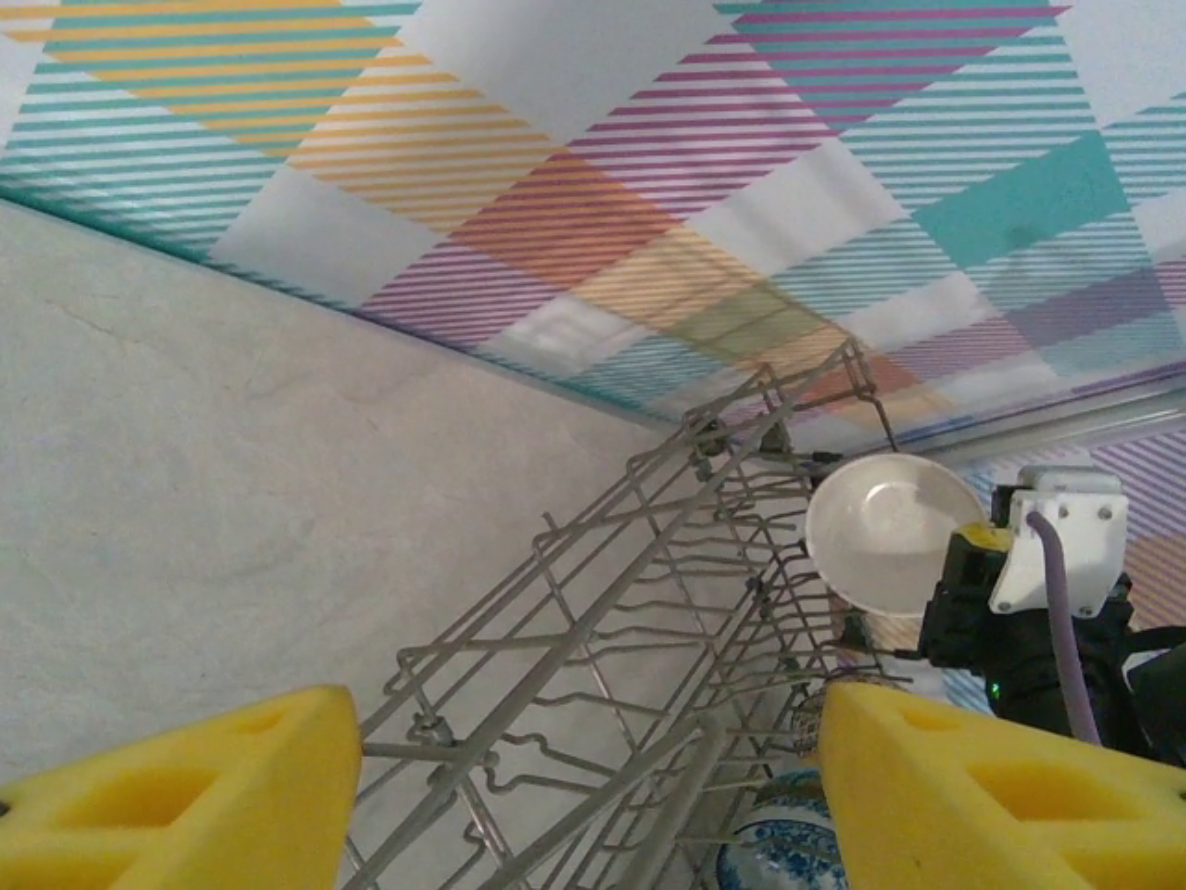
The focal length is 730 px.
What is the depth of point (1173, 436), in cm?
64.8
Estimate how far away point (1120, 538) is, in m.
0.362
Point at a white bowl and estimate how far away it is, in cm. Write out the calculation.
Position in the image: (883, 518)
Endpoints: (839, 595), (931, 462)
Size in pixels = √((931 - 839)² + (595 - 462)²) = 162 px
Real size ≈ 10.9 cm
Distance = focal length × real size / size in pixels = 730 × 10.9 / 162 = 49.1 cm
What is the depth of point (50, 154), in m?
0.301
